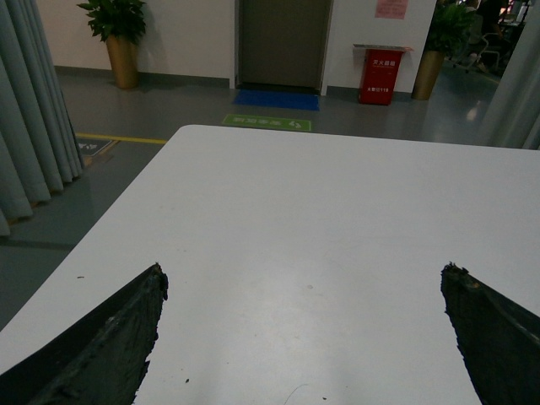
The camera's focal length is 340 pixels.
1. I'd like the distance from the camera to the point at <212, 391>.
9.2 inches
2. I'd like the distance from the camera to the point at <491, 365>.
3.1 inches
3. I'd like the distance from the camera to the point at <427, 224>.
17.4 inches
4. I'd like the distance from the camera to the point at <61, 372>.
2.4 inches
